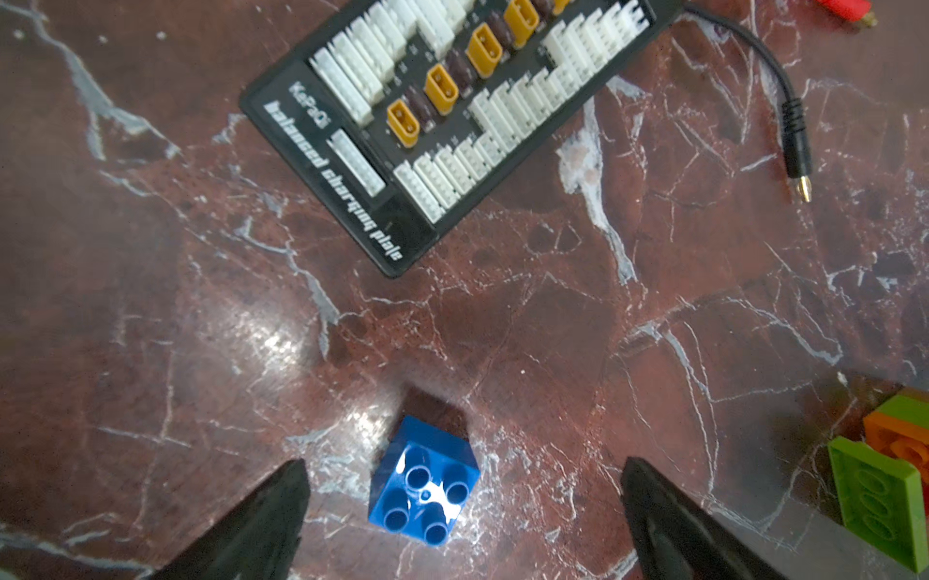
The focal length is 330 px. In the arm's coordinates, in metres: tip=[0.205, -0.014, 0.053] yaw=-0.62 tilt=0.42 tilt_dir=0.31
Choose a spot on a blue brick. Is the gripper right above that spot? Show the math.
Blue brick: pixel (425, 482)
Where the gripper would land: (436, 403)
Offset right in the image: about -0.008 m
Offset up in the image: about -0.016 m
Image right, in the arm's axes = (cos(yaw), sin(yaw)) = (cos(-0.62), sin(-0.62)) = (0.814, -0.581)
Image up, in the arm's axes = (-sin(yaw), cos(yaw)) = (0.581, 0.814)
Move = offset right * image right + offset up * image up = -0.008 * (0.814, -0.581) + (-0.016) * (0.581, 0.814) = (-0.016, -0.008) m
Target = tip + move = (0.205, -0.014) + (-0.016, -0.008) = (0.189, -0.022) m
Length of the move = sqrt((-0.016)^2 + (-0.008)^2) = 0.018 m
Lined up (within 0.02 m)? 0.018 < 0.02, so yes
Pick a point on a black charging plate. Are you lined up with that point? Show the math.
Black charging plate: pixel (442, 126)
Where the gripper would land: (436, 403)
Offset right in the image: about 0.000 m
Offset up in the image: about 0.098 m
Image right, in the arm's axes = (cos(yaw), sin(yaw)) = (cos(-0.62), sin(-0.62)) = (0.814, -0.581)
Image up, in the arm's axes = (-sin(yaw), cos(yaw)) = (0.581, 0.814)
Move = offset right * image right + offset up * image up = 0.000 * (0.814, -0.581) + 0.098 * (0.581, 0.814) = (0.057, 0.080) m
Target = tip + move = (0.205, -0.014) + (0.057, 0.080) = (0.262, 0.066) m
Length of the move = sqrt(0.057^2 + 0.080^2) = 0.098 m
Lined up (within 0.02 m)? 0.098 >= 0.02, so no
